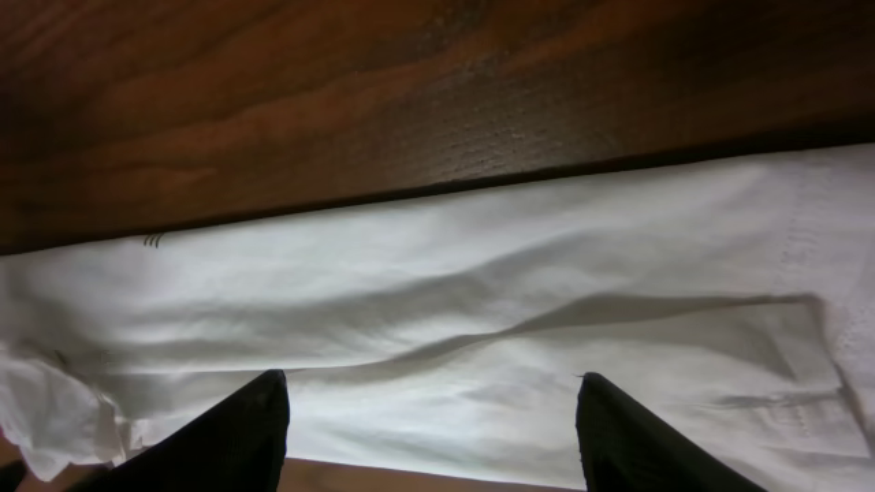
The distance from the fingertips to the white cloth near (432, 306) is 10.5 cm.
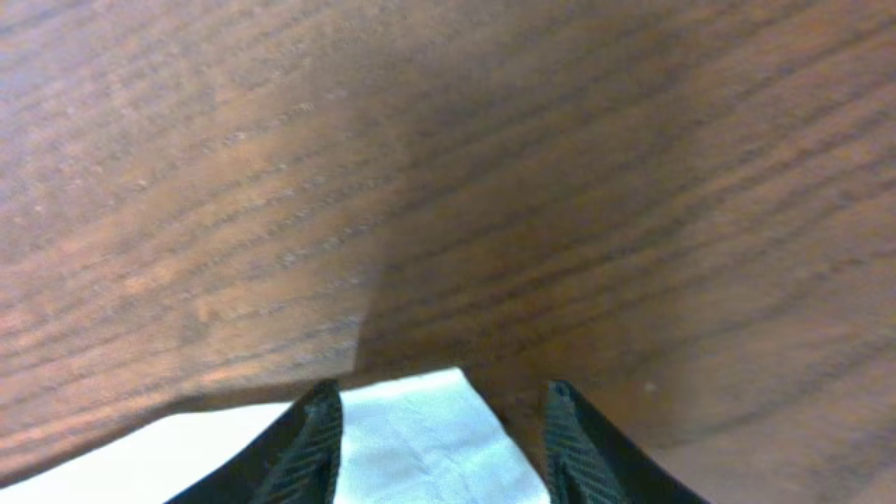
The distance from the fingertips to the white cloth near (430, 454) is 1.5 cm.
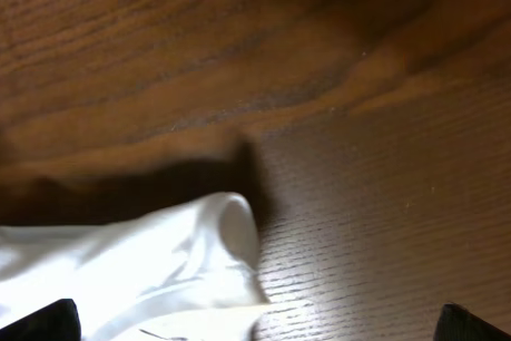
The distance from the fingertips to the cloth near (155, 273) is 9.8 cm.
